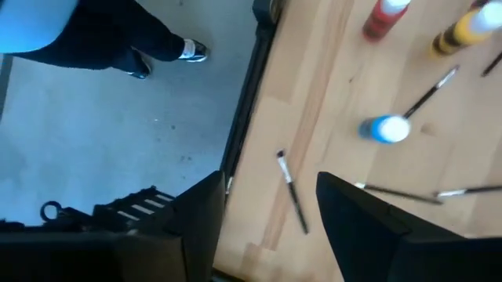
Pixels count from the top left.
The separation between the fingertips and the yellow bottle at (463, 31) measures 31 cm.
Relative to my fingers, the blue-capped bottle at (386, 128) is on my right.
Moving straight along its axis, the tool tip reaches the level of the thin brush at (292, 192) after 24 cm.
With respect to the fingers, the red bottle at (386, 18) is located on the right.
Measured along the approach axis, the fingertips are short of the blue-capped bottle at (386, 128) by 16 cm.
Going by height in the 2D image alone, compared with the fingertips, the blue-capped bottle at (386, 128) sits higher.
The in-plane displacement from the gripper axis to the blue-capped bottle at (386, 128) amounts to 14 cm to the right and 3 cm down.
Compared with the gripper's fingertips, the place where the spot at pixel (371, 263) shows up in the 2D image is lower.
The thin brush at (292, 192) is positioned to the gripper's right.
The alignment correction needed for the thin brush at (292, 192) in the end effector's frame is 5 cm to the right and 16 cm down.
